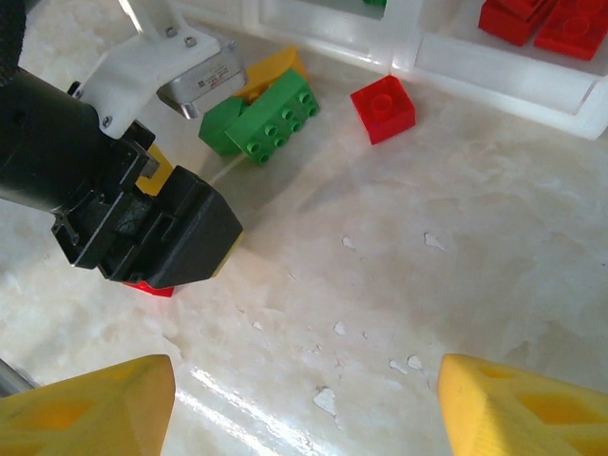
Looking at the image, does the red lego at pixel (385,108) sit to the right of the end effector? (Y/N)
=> Y
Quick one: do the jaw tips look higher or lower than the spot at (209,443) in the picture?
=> higher
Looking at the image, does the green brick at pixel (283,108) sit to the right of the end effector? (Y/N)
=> N
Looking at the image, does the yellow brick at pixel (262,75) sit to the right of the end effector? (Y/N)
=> N
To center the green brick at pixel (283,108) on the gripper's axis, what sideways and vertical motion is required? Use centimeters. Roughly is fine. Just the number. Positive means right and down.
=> [-1, -4]
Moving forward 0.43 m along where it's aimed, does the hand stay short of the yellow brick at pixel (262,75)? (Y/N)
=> N
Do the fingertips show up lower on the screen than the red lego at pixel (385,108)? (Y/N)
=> Y
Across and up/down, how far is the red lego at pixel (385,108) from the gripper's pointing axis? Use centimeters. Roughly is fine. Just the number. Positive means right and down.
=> [5, -4]
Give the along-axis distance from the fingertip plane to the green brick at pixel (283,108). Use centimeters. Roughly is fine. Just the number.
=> 19
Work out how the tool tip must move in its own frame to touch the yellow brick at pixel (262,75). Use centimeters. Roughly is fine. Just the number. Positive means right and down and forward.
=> [-3, -6, 21]
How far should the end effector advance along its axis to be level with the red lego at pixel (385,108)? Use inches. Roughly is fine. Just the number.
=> 7
